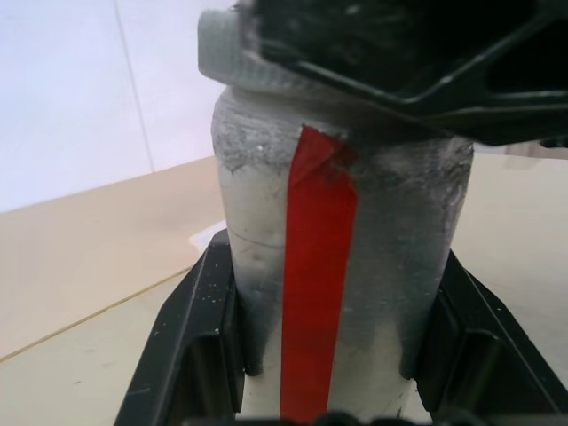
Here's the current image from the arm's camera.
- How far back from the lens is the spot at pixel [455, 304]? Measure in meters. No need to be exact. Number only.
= 0.06
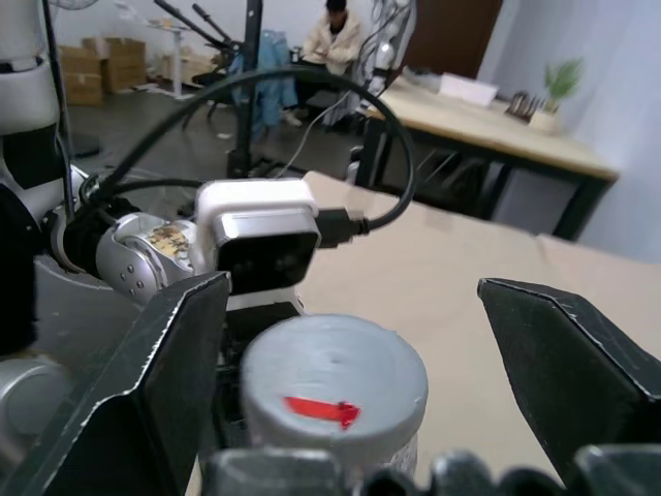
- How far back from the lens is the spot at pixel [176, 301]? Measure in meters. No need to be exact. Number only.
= 0.08
